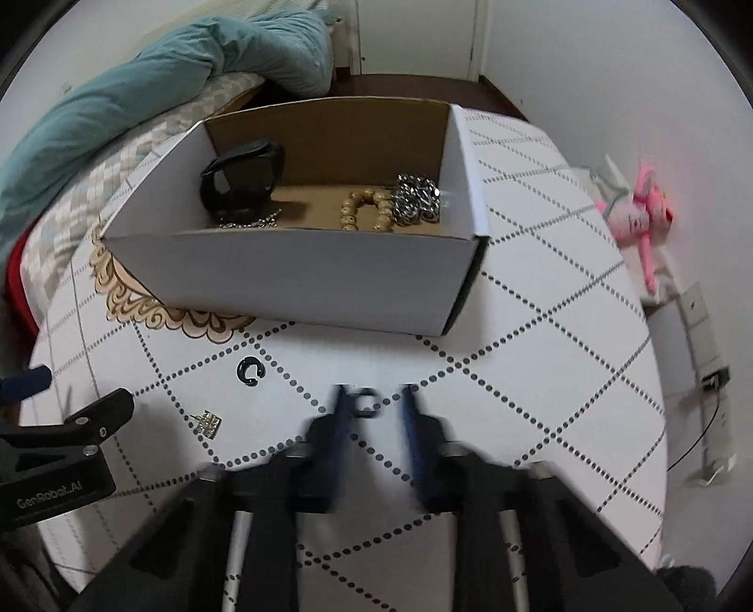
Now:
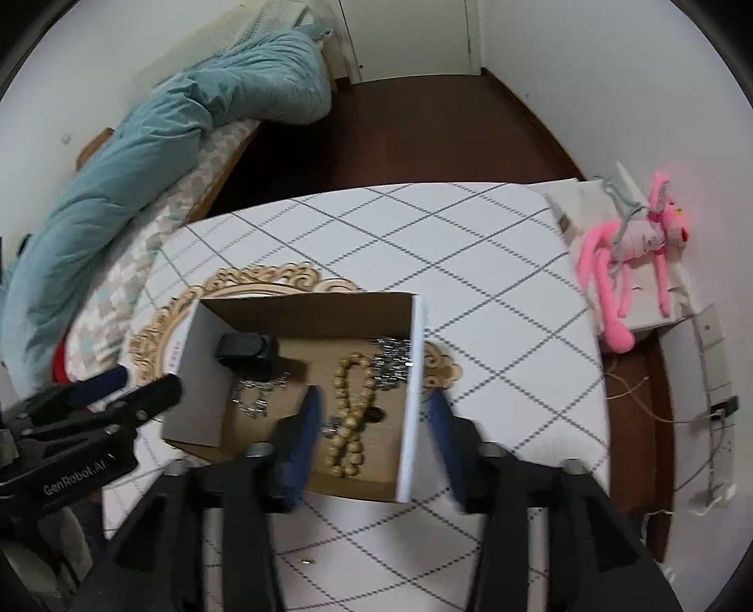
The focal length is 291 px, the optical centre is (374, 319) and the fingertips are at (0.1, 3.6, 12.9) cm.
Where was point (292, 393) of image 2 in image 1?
[282, 230]
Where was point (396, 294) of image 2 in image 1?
[429, 105]
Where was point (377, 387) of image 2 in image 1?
[394, 221]
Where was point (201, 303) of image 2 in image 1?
[201, 125]
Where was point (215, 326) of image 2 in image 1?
[203, 156]
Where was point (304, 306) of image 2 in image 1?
[314, 124]
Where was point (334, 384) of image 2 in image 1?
[341, 214]
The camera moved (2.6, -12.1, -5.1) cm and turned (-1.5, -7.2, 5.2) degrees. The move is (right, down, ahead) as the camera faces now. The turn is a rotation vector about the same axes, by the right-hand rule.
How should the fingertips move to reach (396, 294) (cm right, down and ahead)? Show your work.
In image 1: (429, 105)
Lens distortion: too large to triangulate
Depth ≈ 17.7 cm
Right of the camera = (x - centre x) * depth / focal length = (396 - 374) * 17.7 / 291 = 1.3 cm
Down from the camera = (y - centre y) * depth / focal length = (294 - 319) * 17.7 / 291 = -1.5 cm
From the fingertips = (right, down, depth) - fingertips = (1.3, -1.5, 17.7) - (0.1, 3.6, 12.9) = (1.2, -5.1, 4.8) cm
Between the fingers? no
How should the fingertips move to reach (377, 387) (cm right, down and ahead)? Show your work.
In image 1: (394, 221)
Lens distortion: small
Without the rotation = (394, 221) rotated by (1.5, 7.2, -5.2) degrees = (422, 208)
Parallax in y = 208 - 387 = -179 px
Pixels from centre = 208 - 319 = -111 px
Depth = (focal length * move down - pixels from centre * move ahead) / parallax = (291 * (-12.1) - (-111) * (-5.1)) / (-179) = (-3521.1 - 566.1) / (-179) = -4087.2 / (-179) = 22.8 cm
Right of the camera = (x - centre x) * depth / focal length = (377 - 374) * 22.8 / 291 = 0.2 cm
Down from the camera = (y - centre y) * depth / focal length = (387 - 319) * 22.8 / 291 = 5.3 cm
From the fingertips = (right, down, depth) - fingertips = (0.2, 5.3, 22.8) - (0.1, 3.6, 12.9) = (0.1, 1.7, 9.9) cm
Between the fingers? no
